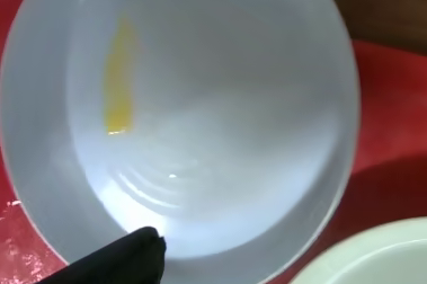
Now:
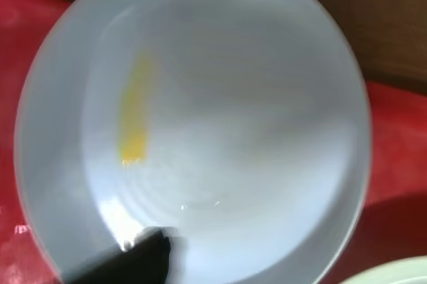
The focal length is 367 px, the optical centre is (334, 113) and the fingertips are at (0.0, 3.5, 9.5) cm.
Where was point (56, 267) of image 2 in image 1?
[49, 242]
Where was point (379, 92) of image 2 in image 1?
[372, 53]
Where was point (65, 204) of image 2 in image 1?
[54, 176]
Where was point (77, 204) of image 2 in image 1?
[65, 174]
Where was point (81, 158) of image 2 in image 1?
[67, 129]
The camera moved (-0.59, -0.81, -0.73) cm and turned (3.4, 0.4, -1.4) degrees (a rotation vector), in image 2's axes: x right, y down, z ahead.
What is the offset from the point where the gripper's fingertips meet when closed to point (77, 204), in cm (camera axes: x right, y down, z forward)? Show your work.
Match in image 1: (65, 174)
Lens distortion: small
Without the rotation = (65, 174) rotated by (-3.4, -0.4, 1.4) degrees = (56, 190)
Parallax in x = 56 - 77 = -21 px
Pixels from centre = 56 - 334 = -278 px
Depth = (focal length * move right - pixels from centre * move ahead) / parallax = (367 * (-0.59) - (-278) * (-0.73)) / (-21) = (-216.53 - 202.94) / (-21) = -419.47 / (-21) = 20.0 cm
Right of the camera ≈ -14.2 cm
Down from the camera ≈ 5.0 cm
From the fingertips = (right, down, depth) - fingertips = (-14.2, 5.0, 20.0) - (0.0, 3.5, 9.5) = (-14.2, 1.5, 10.5) cm
Between the fingers? no
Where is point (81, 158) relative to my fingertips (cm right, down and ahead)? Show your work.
Match in image 1: (67, 129)
Lens distortion: small
Without the rotation = (67, 129) rotated by (-3.4, -0.4, 1.4) degrees = (61, 144)
Parallax in x = 61 - 81 = -20 px
Pixels from centre = 61 - 334 = -273 px
Depth = (focal length * move right - pixels from centre * move ahead) / parallax = (367 * (-0.59) - (-273) * (-0.73)) / (-20) = (-216.53 - 199.29) / (-20) = -415.82 / (-20) = 20.8 cm
Right of the camera ≈ -14.5 cm
Down from the camera ≈ 2.6 cm
From the fingertips = (right, down, depth) - fingertips = (-14.5, 2.6, 20.8) - (0.0, 3.5, 9.5) = (-14.5, -0.9, 11.3) cm
Between the fingers? no
